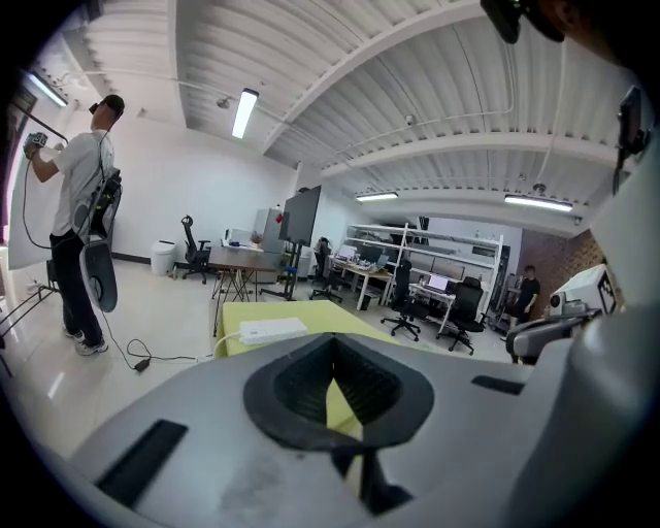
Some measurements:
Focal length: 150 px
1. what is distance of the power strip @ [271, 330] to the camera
Looks like 46.0 cm.
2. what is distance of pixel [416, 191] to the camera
Looks like 326.0 cm.
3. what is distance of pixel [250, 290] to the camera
Looks like 248.1 cm.
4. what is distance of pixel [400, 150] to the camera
Looks like 199.3 cm.
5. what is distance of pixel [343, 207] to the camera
Looks like 444.0 cm.
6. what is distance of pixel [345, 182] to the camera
Looks like 400.8 cm.
